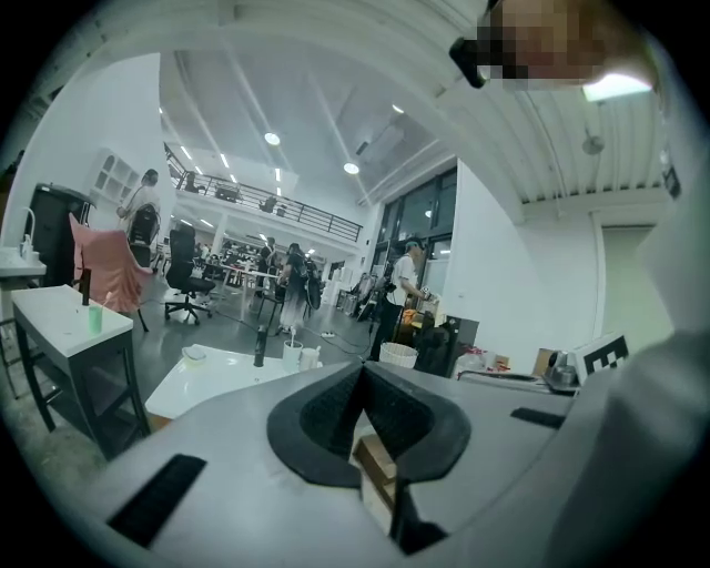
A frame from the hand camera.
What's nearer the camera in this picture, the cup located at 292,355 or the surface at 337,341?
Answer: Measured from the camera, the closer of the cup located at 292,355 and the surface at 337,341 is the cup located at 292,355.
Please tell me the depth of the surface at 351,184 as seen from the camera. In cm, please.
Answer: Seen from the camera, the surface at 351,184 lies at a depth of 633.1cm.
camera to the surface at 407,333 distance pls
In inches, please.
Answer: Relative to the camera, the surface at 407,333 sits at a depth of 114.8in.
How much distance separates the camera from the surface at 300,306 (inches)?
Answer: The surface at 300,306 has a depth from the camera of 96.0in.
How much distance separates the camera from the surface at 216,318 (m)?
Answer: The surface at 216,318 appears at a camera distance of 1.901m.
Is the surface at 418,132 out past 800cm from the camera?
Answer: no
